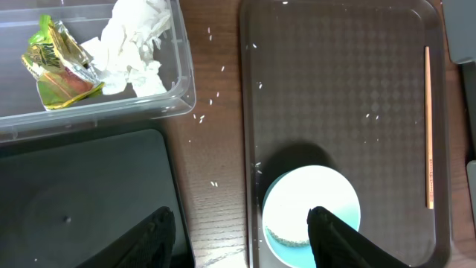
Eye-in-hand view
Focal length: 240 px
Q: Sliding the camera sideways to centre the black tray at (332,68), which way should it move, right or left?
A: right
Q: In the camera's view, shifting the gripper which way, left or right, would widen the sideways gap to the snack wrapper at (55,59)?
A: right
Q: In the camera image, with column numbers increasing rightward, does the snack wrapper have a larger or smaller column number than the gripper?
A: smaller
